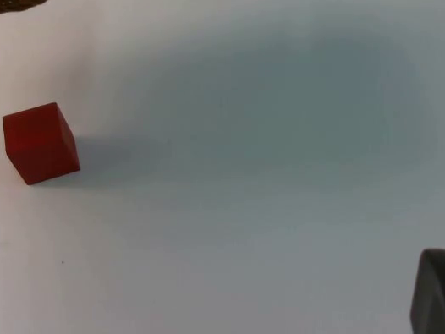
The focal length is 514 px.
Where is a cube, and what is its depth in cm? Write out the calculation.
Position in the image: (41, 144)
Edge pixels: (30, 109), (49, 178)
Span in pixels = √((49 − 30)² + (178 − 109)²) = 72 px
Real span ≈ 6.7 cm
Distance from the camera = focal length × real span ÷ span in pixels = 514 × 6.7 ÷ 72 = 47.8 cm
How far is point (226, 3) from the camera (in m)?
0.667
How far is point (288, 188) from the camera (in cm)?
47.2
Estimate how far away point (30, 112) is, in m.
0.481
